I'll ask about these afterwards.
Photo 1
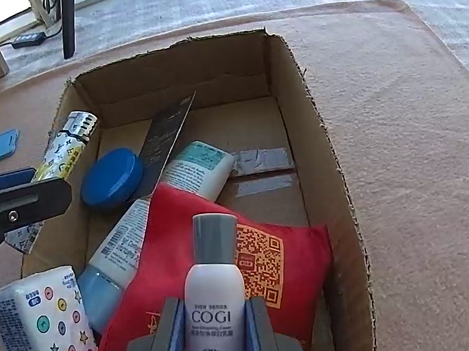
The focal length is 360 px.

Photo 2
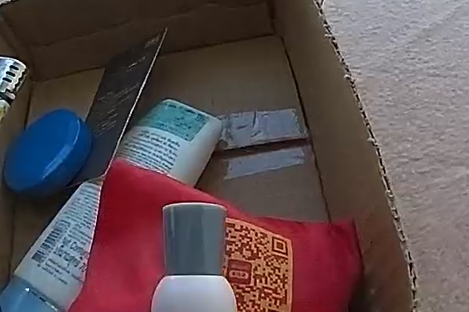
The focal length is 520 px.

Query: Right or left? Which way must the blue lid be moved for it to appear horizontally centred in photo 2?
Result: right
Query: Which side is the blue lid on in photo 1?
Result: left
